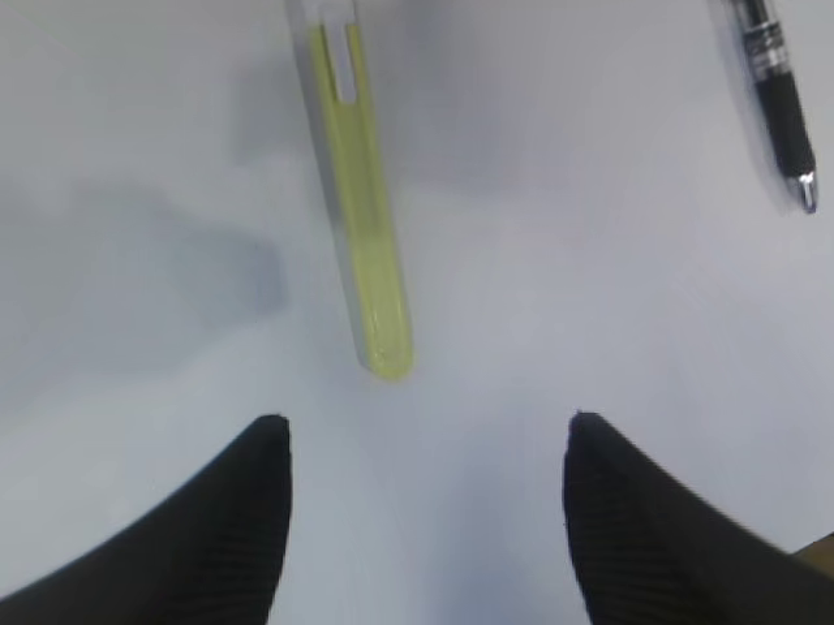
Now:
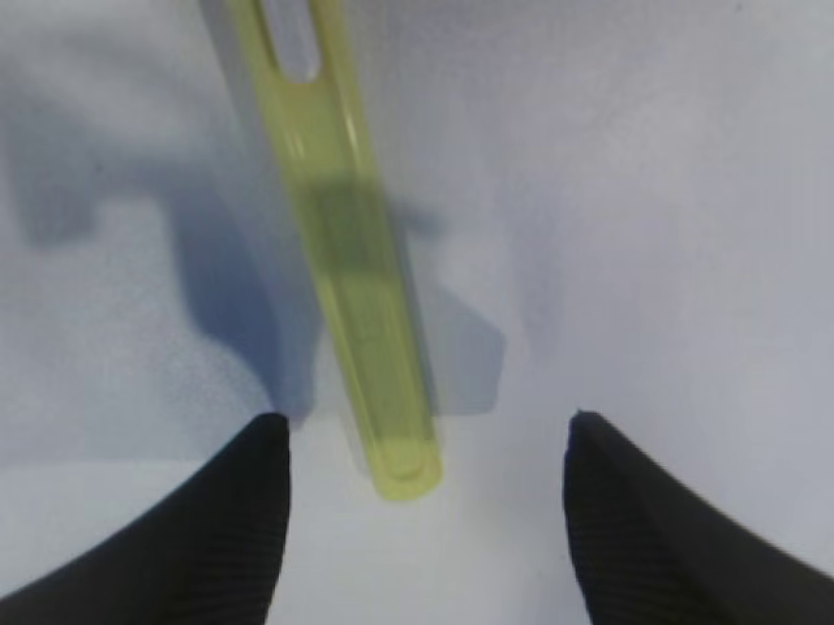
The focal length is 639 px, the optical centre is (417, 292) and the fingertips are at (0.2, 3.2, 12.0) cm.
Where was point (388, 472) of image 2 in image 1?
[377, 348]
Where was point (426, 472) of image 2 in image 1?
[404, 353]
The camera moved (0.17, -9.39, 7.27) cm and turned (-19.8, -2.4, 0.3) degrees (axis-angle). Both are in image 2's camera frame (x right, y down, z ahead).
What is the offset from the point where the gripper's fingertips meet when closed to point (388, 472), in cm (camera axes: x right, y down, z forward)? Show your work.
Same point in image 1: (377, 348)
Lens distortion: small
Without the rotation = (377, 348) rotated by (19.8, 2.4, -0.3) degrees = (403, 123)
Disparity in y = 123 - 472 = -349 px
Pixels from centre = 123 - 292 = -169 px
Depth = (focal length * move down - pixels from centre * move ahead) / disparity = (639 * (-9.39) - (-169) * 7.27) / (-349) = (-6000.21 - (-1228.63)) / (-349) = -4771.58 / (-349) = 13.7 cm
Right of the camera = (x - centre x) * depth / focal length = (388 - 417) * 13.7 / 639 = -0.6 cm
Down from the camera = (y - centre y) * depth / focal length = (472 - 292) * 13.7 / 639 = 3.9 cm
Offset = (right, down, depth) - fingertips = (-0.6, 3.9, 13.7) - (0.2, 3.2, 12.0) = (-0.8, 0.7, 1.7) cm
Between the fingers? maybe
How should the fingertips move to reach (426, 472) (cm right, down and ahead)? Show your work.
Same point in image 1: (404, 353)
Lens distortion: small
Without the rotation = (404, 353) rotated by (19.8, 2.4, -0.3) degrees = (431, 129)
Disparity in y = 129 - 472 = -343 px
Pixels from centre = 129 - 292 = -163 px
Depth = (focal length * move down - pixels from centre * move ahead) / disparity = (639 * (-9.39) - (-163) * 7.27) / (-343) = (-6000.21 - (-1185.01)) / (-343) = -4815.2 / (-343) = 14.0 cm
Right of the camera = (x - centre x) * depth / focal length = (426 - 417) * 14.0 / 639 = 0.2 cm
Down from the camera = (y - centre y) * depth / focal length = (472 - 292) * 14.0 / 639 = 3.9 cm
Offset = (right, down, depth) - fingertips = (0.2, 3.9, 14.0) - (0.2, 3.2, 12.0) = (0.0, 0.7, 2.0) cm
Between the fingers? no
